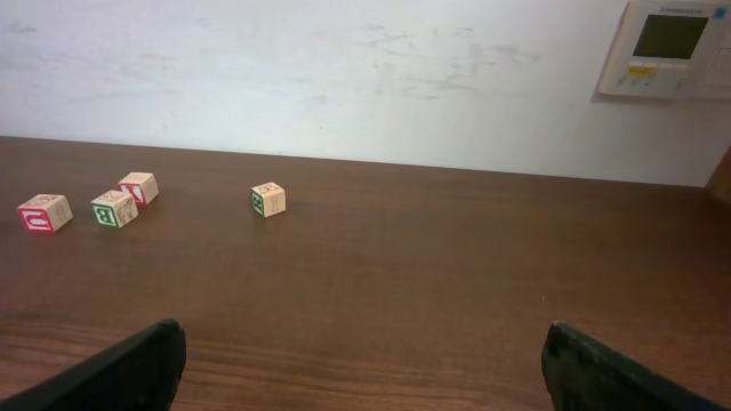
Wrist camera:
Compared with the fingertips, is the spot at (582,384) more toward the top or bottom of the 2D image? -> bottom
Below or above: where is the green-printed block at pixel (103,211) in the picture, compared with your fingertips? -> above
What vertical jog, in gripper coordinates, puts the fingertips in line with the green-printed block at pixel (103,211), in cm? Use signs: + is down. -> 10.8
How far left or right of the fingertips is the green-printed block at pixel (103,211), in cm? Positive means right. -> -29.3
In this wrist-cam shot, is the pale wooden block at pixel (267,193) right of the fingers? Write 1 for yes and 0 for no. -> 0
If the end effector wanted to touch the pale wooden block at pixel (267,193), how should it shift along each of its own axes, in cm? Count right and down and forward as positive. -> [-11.8, 10.5, 34.5]
